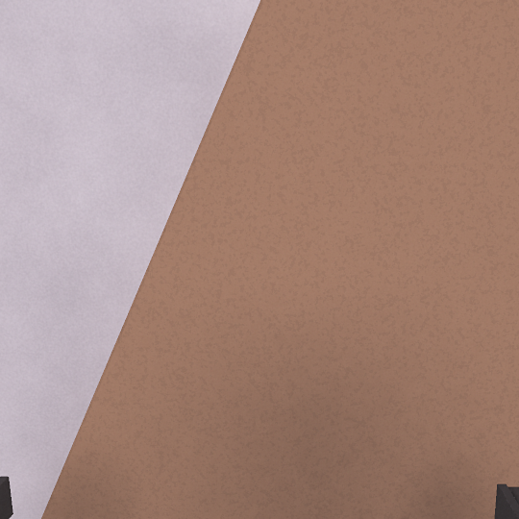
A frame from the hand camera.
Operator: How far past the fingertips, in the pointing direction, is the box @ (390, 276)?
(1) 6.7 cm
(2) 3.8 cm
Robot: 2
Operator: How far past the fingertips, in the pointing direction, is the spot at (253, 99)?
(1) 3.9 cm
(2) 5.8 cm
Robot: 1
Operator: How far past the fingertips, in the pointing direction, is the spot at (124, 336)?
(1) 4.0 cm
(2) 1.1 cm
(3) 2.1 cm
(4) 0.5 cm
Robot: 1
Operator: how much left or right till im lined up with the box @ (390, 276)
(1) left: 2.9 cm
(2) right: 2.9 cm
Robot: 2
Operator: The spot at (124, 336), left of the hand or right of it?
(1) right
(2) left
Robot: 2
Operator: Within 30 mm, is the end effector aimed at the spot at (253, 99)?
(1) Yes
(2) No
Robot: 2
